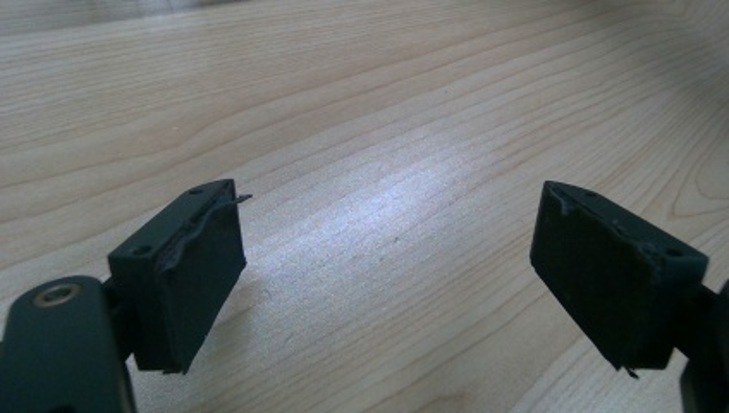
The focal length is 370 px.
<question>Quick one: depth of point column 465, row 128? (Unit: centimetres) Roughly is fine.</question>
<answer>17 cm</answer>
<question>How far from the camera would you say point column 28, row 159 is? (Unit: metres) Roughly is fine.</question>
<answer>0.12 m</answer>
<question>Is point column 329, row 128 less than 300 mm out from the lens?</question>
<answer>yes</answer>
